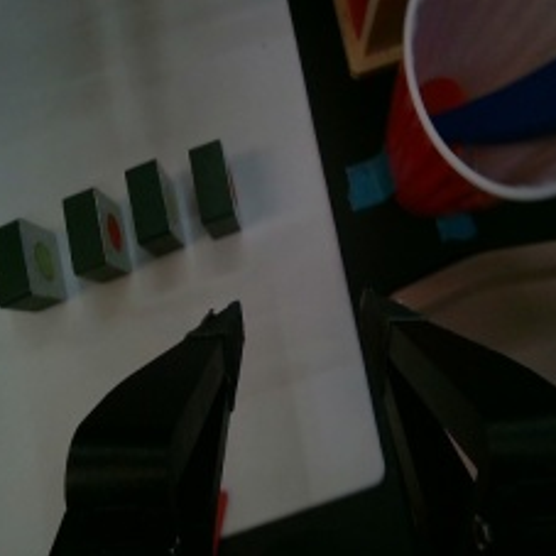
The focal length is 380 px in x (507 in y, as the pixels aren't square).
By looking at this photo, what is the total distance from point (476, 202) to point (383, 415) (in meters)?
0.117

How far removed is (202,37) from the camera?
0.903 feet

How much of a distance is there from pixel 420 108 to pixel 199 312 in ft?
0.540

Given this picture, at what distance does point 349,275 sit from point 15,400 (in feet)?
0.752

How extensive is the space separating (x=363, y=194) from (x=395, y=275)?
4.7 centimetres

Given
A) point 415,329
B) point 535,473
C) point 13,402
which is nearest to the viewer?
point 535,473

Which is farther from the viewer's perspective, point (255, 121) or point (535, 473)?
point (255, 121)

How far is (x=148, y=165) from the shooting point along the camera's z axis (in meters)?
0.229

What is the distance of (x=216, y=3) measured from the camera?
278mm

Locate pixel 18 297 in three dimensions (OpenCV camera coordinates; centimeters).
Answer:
(-15.2, 0.9, 22.4)

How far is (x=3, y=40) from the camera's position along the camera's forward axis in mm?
279

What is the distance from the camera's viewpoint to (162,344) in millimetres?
255

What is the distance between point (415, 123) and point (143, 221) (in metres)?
0.153

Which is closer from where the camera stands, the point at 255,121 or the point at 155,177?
the point at 155,177

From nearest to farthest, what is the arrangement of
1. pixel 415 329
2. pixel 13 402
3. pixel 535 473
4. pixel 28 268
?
pixel 535 473
pixel 415 329
pixel 28 268
pixel 13 402

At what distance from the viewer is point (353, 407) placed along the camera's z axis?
24.8cm

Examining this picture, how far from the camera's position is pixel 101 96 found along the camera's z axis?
0.273 meters

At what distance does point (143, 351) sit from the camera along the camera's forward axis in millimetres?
254

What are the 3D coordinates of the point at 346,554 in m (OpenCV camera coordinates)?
(0.043, 0.130, 0.239)

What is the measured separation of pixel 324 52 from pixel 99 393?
0.234 meters

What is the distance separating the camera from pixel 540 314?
25.0 cm

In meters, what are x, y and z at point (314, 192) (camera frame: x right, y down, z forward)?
(0.025, -0.044, 0.262)

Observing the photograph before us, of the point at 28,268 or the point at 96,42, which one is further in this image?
the point at 96,42
